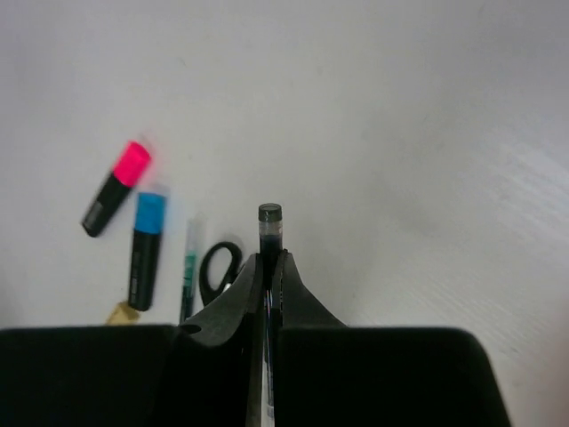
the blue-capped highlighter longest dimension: 4 inches
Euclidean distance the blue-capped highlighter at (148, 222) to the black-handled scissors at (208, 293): 3 inches
